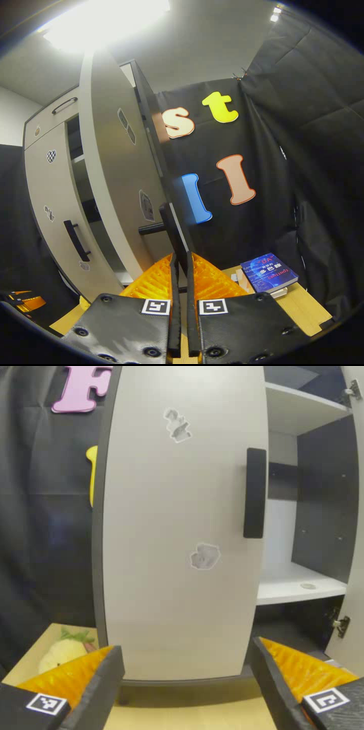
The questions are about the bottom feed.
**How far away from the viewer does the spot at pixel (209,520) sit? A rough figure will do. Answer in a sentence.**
It's 367 millimetres away.

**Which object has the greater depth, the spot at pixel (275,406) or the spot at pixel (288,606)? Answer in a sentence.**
That's the spot at pixel (288,606).

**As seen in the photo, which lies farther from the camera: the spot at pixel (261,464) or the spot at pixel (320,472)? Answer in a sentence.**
The spot at pixel (320,472) sits farther back.

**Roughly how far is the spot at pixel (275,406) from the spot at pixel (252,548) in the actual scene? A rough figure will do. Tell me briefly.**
Approximately 371 millimetres.

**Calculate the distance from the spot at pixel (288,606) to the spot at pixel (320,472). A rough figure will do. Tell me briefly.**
About 466 millimetres.

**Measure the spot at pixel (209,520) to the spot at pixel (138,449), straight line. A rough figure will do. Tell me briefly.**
Close to 161 millimetres.

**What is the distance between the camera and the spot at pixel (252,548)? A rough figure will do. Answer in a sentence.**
The spot at pixel (252,548) sits about 382 millimetres away.

